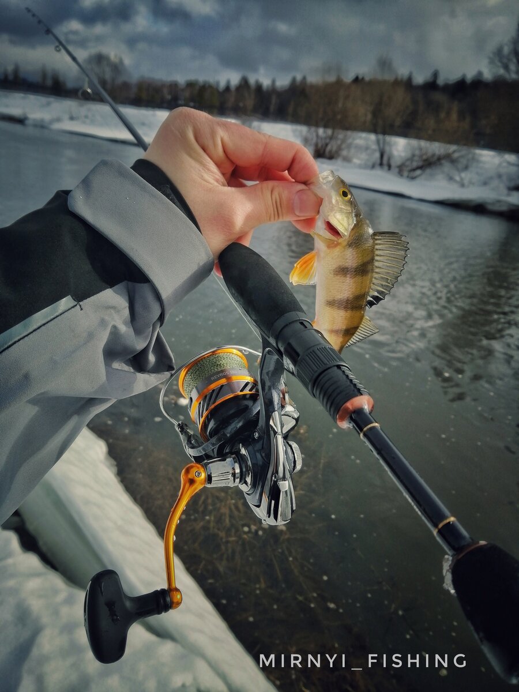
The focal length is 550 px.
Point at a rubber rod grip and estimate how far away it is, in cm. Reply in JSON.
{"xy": [256, 286], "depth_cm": 33.3}
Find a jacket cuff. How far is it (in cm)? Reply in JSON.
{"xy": [145, 229], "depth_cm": 32.1}
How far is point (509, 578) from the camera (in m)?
0.204
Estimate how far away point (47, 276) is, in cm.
28.9
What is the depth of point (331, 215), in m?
0.401
